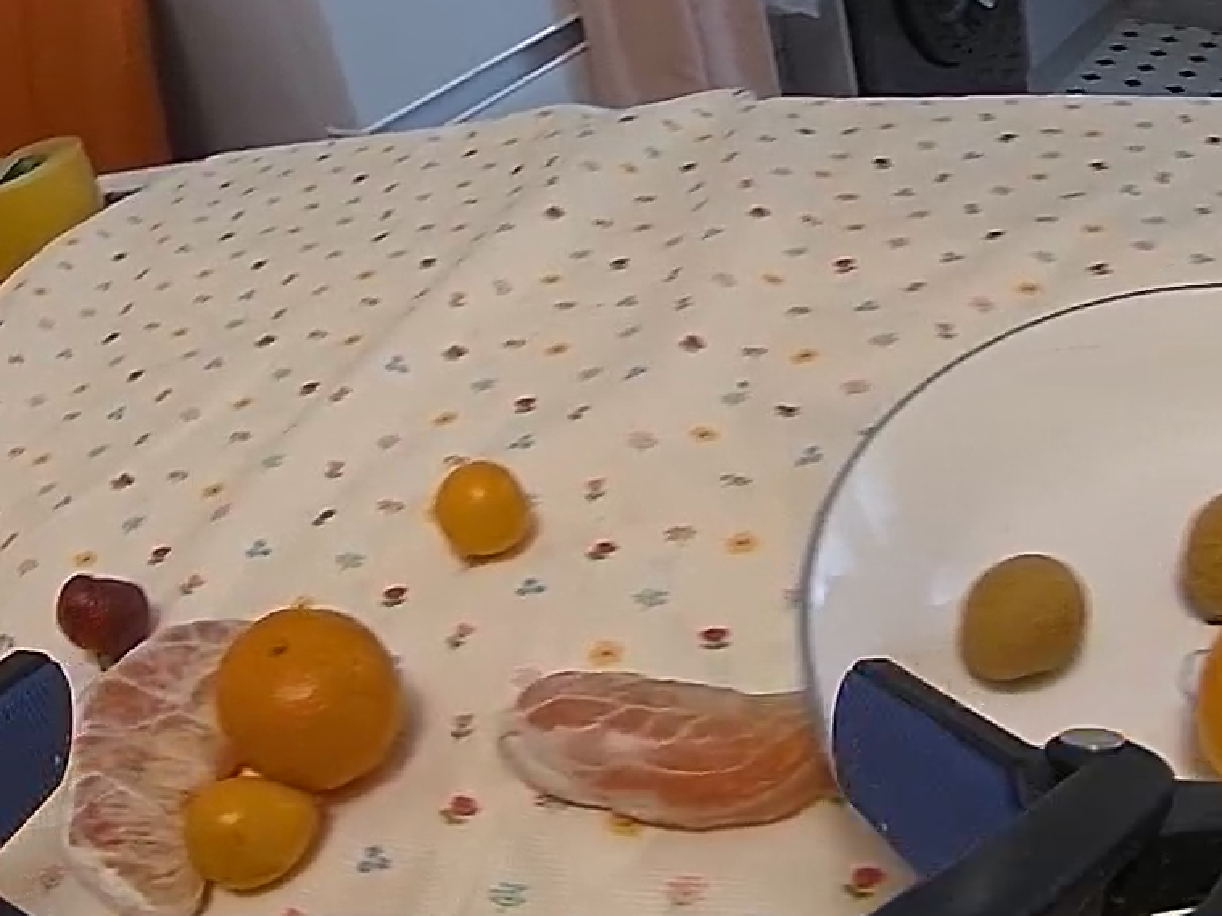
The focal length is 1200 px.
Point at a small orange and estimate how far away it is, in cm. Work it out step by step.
Position in the image: (478, 503)
Edge pixels: (454, 467), (510, 553)
Size in pixels = √((510 − 454)² + (553 − 467)²) = 103 px
Physical size ≈ 2.7 cm
Distance from the camera = focal length × physical size / size in pixels = 1200 × 2.7 / 103 = 31.5 cm
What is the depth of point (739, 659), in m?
0.26
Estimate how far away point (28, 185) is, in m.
0.59
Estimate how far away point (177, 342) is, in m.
0.48
